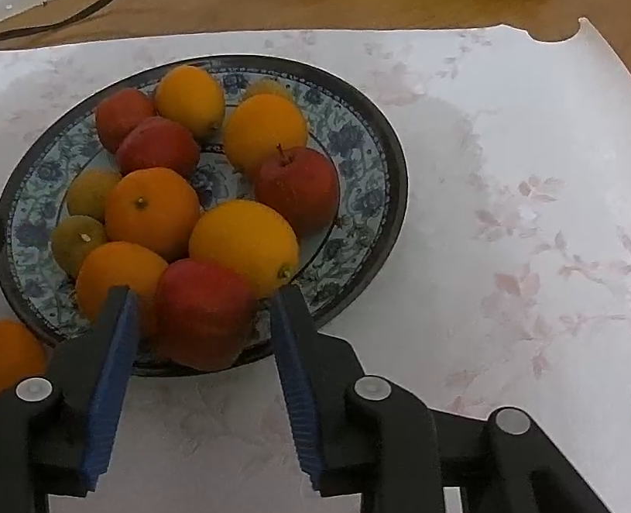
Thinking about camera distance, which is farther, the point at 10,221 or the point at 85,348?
the point at 10,221

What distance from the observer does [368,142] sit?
20.1cm

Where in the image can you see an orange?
(120, 280)

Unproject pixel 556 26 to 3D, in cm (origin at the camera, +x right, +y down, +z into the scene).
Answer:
(19.0, -15.6, 29.5)

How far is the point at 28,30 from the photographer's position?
328mm

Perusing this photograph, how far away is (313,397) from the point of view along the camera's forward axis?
8.5 cm

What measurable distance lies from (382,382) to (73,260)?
12.6cm

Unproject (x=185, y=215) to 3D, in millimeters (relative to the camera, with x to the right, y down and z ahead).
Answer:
(-45, -14, 163)

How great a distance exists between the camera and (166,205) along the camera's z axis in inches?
6.24

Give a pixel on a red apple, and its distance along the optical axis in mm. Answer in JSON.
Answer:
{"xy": [206, 311], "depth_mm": 121}

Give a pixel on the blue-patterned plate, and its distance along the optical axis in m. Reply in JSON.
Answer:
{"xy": [368, 152], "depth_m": 0.199}

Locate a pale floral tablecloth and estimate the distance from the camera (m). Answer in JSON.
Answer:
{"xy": [553, 276], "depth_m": 0.169}

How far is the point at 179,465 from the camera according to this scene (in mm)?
138

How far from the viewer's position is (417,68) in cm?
25.3

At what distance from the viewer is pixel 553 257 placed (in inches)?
6.84

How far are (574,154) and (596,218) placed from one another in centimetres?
4.0

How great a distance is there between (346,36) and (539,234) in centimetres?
17.7

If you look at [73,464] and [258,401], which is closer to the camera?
[73,464]

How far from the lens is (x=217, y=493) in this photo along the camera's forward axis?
0.437 feet

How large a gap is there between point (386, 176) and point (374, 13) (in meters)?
0.185

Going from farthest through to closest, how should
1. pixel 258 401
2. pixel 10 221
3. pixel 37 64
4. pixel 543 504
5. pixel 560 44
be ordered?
pixel 37 64
pixel 560 44
pixel 10 221
pixel 258 401
pixel 543 504
